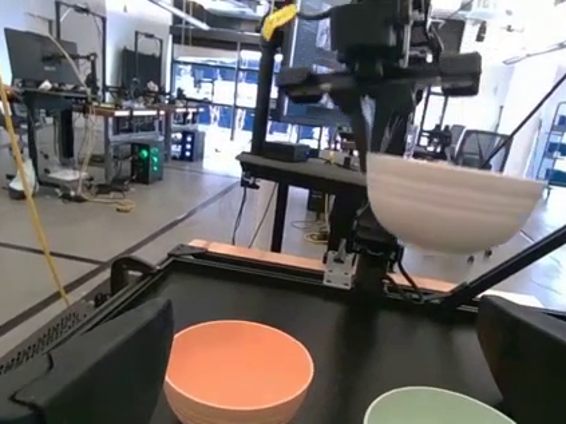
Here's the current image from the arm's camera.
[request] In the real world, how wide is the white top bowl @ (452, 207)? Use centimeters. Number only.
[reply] 6.8
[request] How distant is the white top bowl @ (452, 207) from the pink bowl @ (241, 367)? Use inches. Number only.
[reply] 11.3
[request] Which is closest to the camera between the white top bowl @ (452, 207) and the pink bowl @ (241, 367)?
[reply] white top bowl
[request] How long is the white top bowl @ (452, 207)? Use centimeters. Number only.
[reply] 11.6
